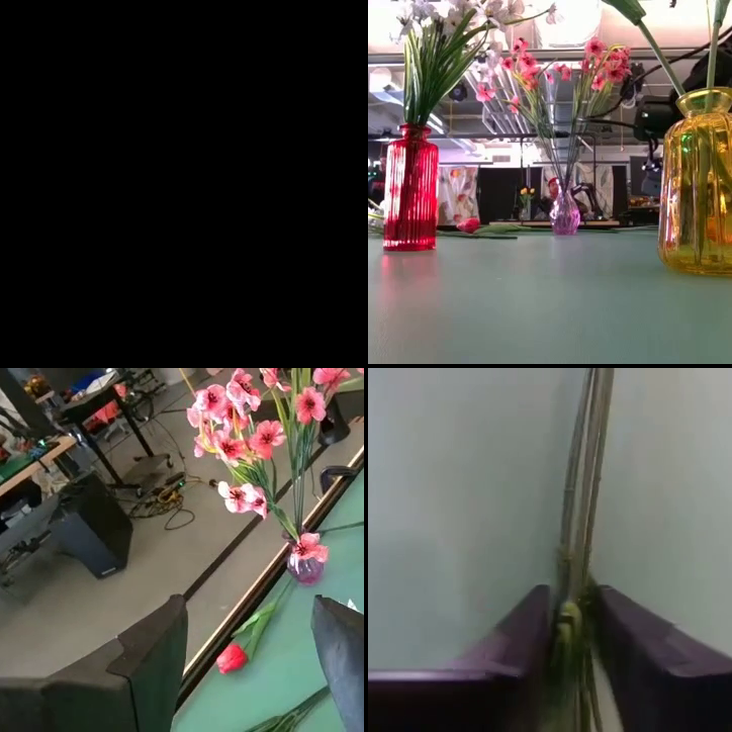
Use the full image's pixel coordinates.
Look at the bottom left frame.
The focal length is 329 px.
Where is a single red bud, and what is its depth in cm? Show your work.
Location: (233, 657)
Endpoints: (216, 664), (244, 652)
Size in pixels = √((244 - 216)² + (664 - 652)²) = 30 px
True size ≈ 4.6 cm
Depth = focal length · true size / size in pixels = 329 · 4.6 / 30 = 50.4 cm
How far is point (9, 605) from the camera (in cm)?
286.5
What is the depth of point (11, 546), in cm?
254.3
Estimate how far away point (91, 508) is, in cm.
234.6
